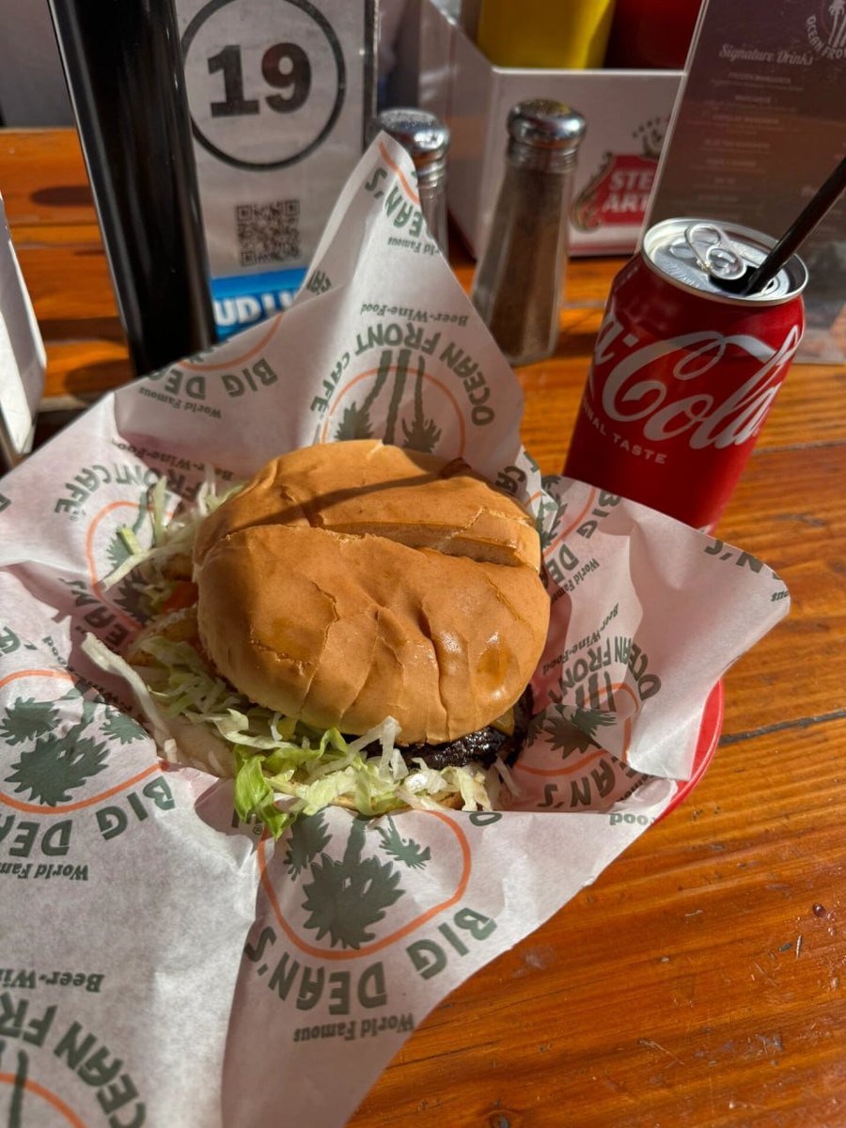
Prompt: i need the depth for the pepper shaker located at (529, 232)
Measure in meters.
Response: 0.457

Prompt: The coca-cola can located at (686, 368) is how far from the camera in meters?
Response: 0.322

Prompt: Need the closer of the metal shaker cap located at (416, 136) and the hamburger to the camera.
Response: hamburger

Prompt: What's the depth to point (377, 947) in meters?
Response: 0.250

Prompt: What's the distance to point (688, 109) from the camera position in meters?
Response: 0.432

